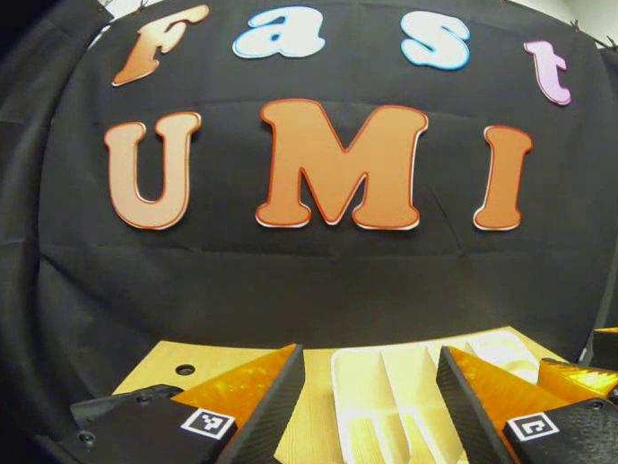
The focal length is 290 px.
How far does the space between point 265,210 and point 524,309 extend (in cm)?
78.6

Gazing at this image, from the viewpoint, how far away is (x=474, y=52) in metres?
0.51

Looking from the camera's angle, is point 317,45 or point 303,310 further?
point 303,310

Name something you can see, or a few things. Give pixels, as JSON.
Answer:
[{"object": "white slotted bookshelf", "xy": [396, 415]}, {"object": "wooden table", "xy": [320, 459]}]

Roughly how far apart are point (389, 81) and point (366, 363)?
26.62 inches

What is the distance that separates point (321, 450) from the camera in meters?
0.36

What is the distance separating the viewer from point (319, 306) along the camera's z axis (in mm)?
705

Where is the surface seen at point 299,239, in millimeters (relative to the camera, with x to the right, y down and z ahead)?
(-23, 19, 659)

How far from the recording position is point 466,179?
0.59m

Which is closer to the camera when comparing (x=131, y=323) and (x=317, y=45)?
(x=317, y=45)

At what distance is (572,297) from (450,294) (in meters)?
0.50

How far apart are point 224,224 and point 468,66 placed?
0.74m

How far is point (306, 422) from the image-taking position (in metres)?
0.45

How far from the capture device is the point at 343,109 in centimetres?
57.6

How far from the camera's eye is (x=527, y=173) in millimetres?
573

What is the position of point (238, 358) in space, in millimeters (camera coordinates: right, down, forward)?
(-209, 383, 701)

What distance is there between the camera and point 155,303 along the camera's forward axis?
72.4 centimetres
